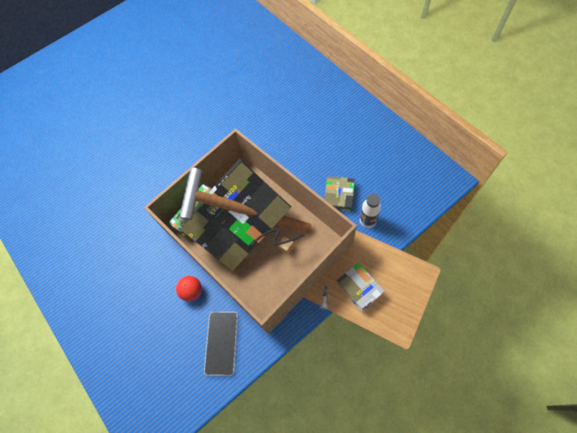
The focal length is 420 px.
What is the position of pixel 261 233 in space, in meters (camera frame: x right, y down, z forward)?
(-0.064, 0.040, 0.982)

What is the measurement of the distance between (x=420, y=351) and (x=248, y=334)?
841 millimetres

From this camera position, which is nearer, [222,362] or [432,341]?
[222,362]

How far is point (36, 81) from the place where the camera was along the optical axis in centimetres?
134.2

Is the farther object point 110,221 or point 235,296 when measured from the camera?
point 110,221

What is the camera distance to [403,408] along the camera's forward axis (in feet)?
4.79

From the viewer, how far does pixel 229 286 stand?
3.321 ft

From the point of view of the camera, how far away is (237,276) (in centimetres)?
102.2

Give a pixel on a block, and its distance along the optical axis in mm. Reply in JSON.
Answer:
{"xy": [285, 247], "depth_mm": 1014}

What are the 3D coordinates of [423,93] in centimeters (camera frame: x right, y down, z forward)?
(34.3, -31.2, 105.7)

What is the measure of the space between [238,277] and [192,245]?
150mm

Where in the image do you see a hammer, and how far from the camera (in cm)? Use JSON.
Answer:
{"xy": [224, 203], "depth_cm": 92.9}

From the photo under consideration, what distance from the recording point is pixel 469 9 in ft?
7.29

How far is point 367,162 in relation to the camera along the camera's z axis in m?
1.14

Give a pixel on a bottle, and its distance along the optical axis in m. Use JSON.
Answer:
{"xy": [370, 211], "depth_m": 0.973}

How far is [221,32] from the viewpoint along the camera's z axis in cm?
137.7

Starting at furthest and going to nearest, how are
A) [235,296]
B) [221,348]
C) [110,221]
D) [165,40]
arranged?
[165,40], [110,221], [221,348], [235,296]

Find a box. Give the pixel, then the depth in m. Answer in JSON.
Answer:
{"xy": [340, 193], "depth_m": 1.072}

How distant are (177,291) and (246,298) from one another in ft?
0.53

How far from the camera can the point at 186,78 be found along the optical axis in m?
1.30

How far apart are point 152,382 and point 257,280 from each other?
326 mm
